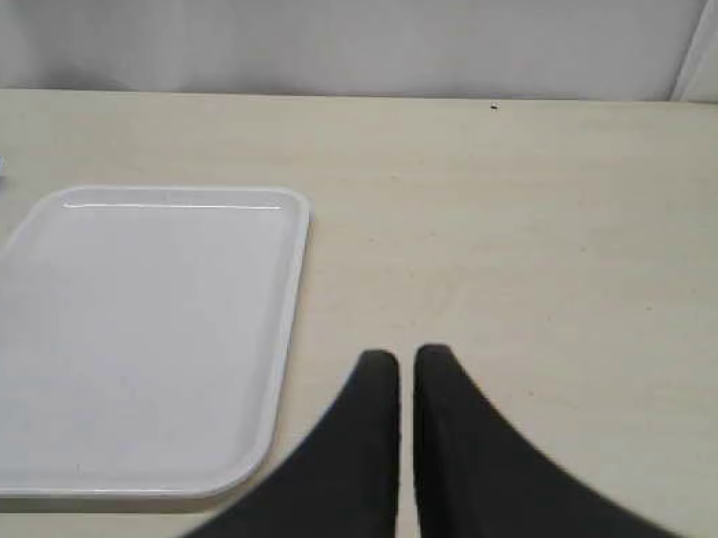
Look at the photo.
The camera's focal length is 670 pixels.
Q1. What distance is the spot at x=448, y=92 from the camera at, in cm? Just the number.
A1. 67.1

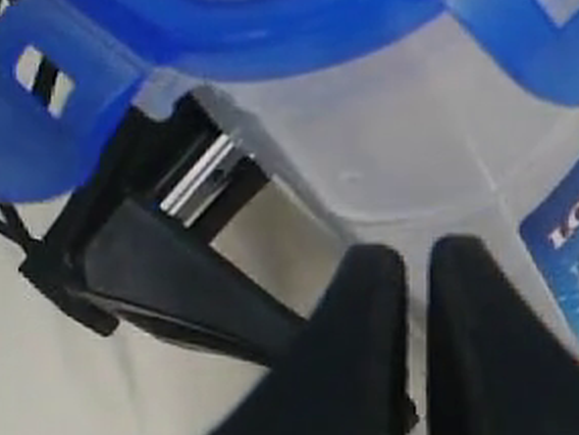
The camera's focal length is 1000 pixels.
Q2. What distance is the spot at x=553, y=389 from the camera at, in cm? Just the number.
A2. 8.3

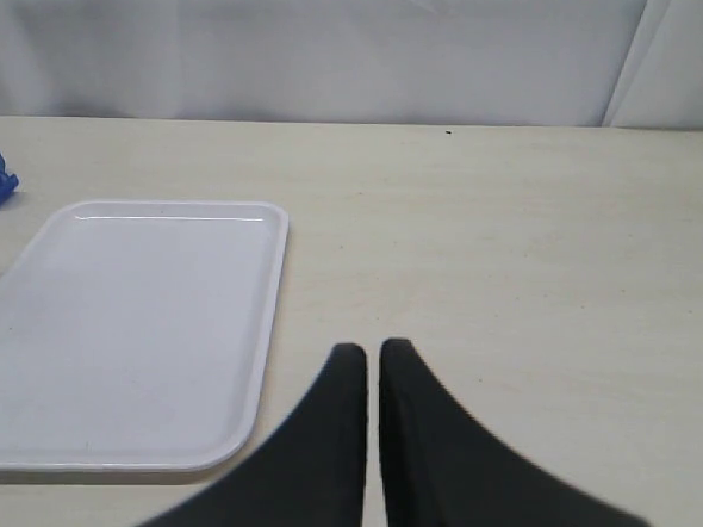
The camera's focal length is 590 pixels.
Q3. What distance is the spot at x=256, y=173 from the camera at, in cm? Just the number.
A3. 57.1

